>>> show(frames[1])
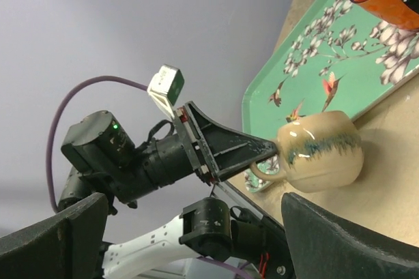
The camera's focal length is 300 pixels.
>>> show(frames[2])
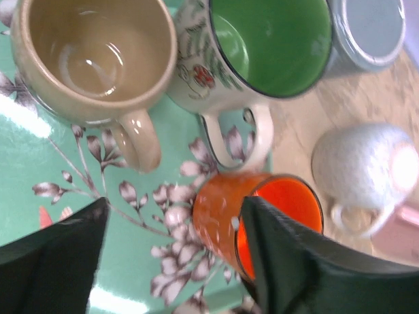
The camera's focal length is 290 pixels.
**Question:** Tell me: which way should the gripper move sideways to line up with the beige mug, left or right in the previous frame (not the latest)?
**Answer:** Right.

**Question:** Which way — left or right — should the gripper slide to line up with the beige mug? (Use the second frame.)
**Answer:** Left.

